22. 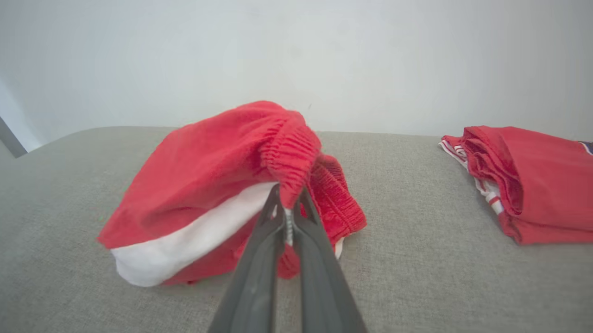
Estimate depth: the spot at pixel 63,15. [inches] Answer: 21.7 inches
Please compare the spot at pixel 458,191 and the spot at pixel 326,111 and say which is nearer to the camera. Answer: the spot at pixel 458,191
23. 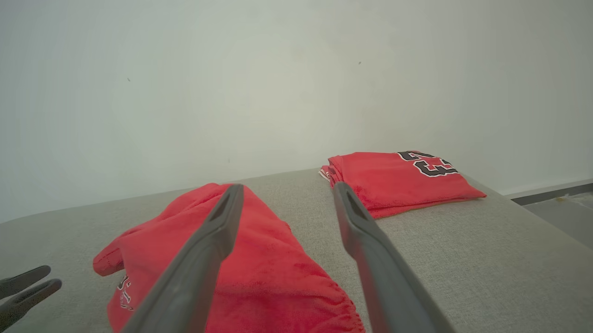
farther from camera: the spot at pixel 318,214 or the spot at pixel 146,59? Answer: the spot at pixel 146,59
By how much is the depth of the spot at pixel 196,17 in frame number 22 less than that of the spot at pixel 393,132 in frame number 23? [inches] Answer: 6.0 inches
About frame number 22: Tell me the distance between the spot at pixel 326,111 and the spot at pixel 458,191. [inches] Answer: 14.4 inches
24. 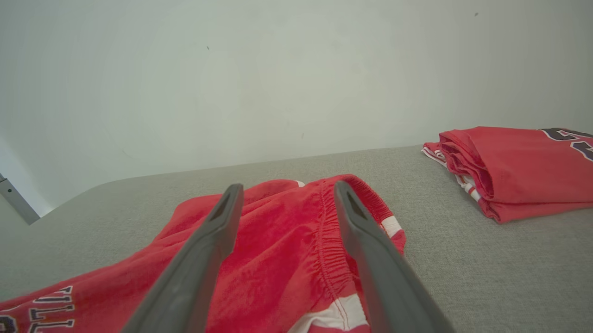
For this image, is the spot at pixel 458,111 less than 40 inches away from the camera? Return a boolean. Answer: true
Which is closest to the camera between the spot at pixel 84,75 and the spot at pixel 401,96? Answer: the spot at pixel 401,96
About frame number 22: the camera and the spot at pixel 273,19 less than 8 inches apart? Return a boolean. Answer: false
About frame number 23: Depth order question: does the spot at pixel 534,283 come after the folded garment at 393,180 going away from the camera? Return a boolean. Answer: false
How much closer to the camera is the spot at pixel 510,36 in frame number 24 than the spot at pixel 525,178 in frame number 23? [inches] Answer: 11.8 inches
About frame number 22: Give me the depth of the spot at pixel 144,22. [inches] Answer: 20.4 inches
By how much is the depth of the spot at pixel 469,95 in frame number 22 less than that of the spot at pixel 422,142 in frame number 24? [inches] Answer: 4.1 inches
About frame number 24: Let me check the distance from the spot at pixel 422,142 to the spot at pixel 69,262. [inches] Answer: 27.5 inches
